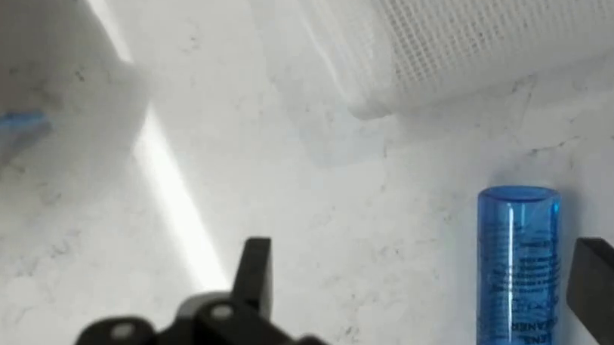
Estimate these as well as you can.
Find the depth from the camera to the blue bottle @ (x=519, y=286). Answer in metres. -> 0.211 metres
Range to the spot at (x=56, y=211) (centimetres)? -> 25.7 centimetres
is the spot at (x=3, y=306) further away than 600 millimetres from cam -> No
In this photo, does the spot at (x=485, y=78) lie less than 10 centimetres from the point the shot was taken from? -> No
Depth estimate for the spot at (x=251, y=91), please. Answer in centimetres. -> 24.0 centimetres
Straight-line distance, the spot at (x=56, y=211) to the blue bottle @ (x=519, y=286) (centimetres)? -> 20.5 centimetres
